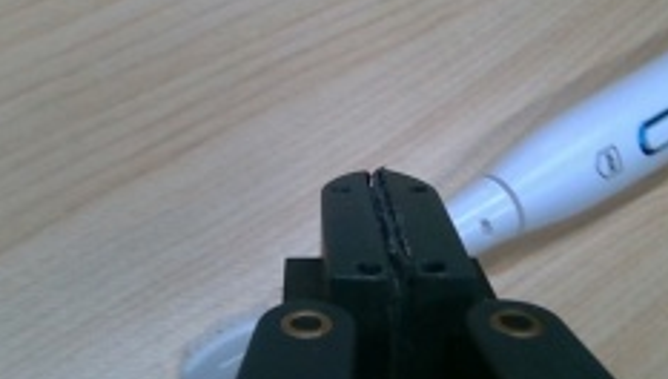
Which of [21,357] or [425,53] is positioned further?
[425,53]

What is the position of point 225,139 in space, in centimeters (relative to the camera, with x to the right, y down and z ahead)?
(-2.8, -1.3, 16.0)

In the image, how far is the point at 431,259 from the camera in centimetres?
7.9

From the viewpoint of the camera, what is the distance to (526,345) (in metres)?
0.068

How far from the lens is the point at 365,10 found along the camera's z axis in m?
0.186

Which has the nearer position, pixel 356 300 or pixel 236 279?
pixel 356 300

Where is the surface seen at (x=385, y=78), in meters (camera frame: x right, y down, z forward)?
(0.014, -0.031, 0.176)

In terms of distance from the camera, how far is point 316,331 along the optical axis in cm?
7.2

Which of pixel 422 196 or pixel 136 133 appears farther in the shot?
pixel 136 133

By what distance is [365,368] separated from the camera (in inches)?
3.08

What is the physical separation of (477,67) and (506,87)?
10 millimetres

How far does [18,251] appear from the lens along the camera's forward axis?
5.49 inches

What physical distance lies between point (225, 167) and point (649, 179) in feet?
0.377

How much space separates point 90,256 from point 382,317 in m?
0.090

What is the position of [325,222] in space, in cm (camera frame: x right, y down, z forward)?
(-0.1, 0.5, 8.8)

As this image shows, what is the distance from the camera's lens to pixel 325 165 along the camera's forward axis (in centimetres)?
16.1

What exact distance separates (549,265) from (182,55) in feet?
0.365

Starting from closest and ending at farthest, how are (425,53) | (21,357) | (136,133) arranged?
(21,357), (136,133), (425,53)

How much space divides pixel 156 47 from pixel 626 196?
13.4 centimetres

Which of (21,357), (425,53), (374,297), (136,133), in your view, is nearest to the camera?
(374,297)

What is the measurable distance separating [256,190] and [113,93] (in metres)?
0.047

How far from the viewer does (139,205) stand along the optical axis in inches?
5.86

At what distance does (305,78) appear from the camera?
0.565ft
